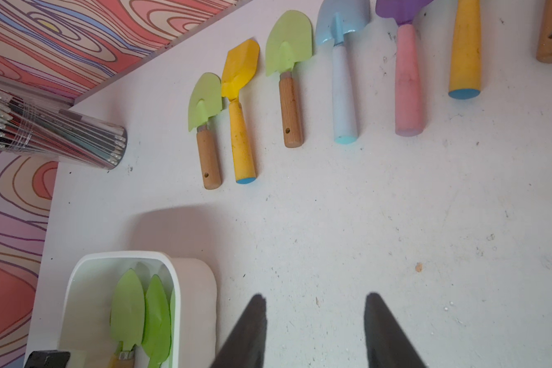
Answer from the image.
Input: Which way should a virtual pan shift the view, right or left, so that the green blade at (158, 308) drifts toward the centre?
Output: Left
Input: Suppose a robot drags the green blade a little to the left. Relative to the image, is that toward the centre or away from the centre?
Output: Away from the centre
